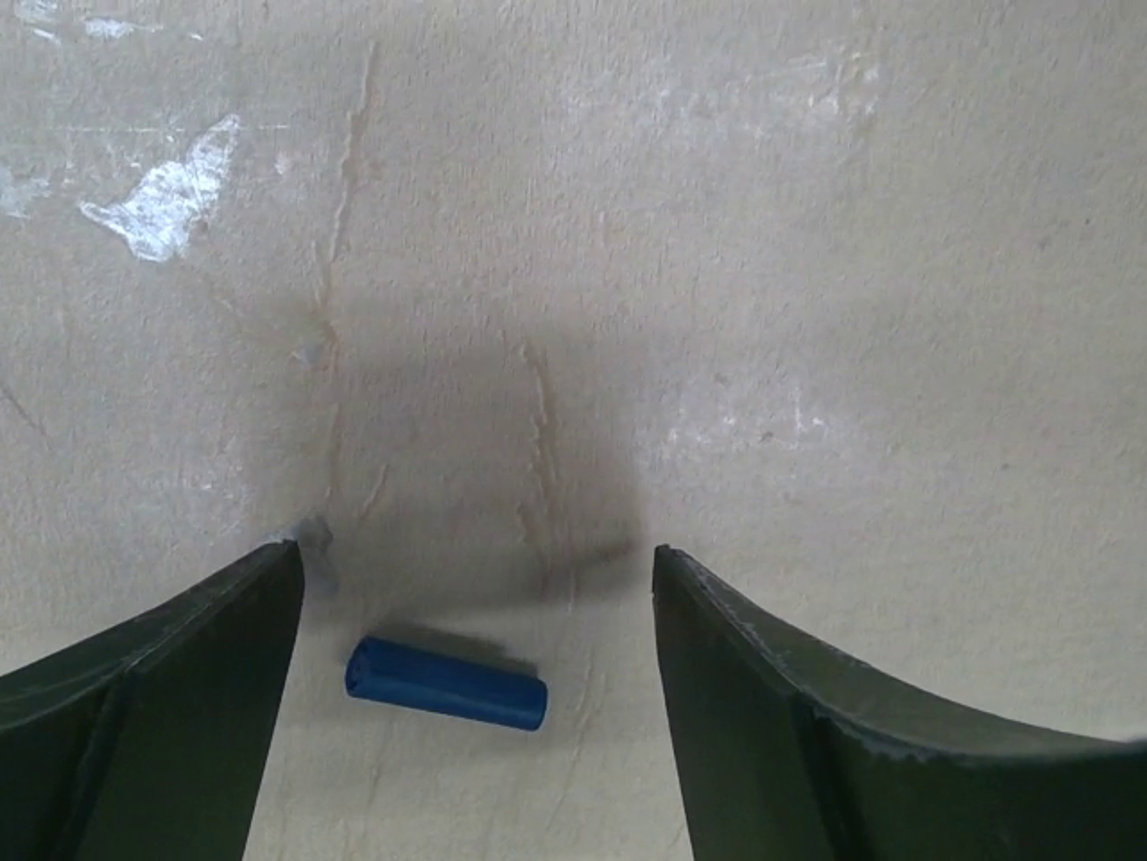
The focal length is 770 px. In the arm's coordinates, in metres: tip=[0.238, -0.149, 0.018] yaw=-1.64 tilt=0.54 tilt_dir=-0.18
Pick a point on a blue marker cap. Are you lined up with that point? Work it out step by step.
Blue marker cap: pixel (398, 673)
Spot straight below the gripper: (471, 541)
Error right in the picture ≈ -0.015 m
Error up in the picture ≈ -0.027 m
Picture right, in the arm's axes = (cos(yaw), sin(yaw)) = (cos(-1.64), sin(-1.64)) = (-0.069, -0.998)
Picture up, in the arm's axes = (-sin(yaw), cos(yaw)) = (0.998, -0.069)
Move = error right · picture right + error up · picture up = -0.015 · (-0.069, -0.998) + (-0.027) · (0.998, -0.069) = (-0.026, 0.017) m
New position = tip + move = (0.238, -0.149) + (-0.026, 0.017) = (0.212, -0.132) m
Length of the move = √((-0.026)² + 0.017²) = 0.031 m
Lined up (within 0.02 m)? 0.031 ≥ 0.02, so no
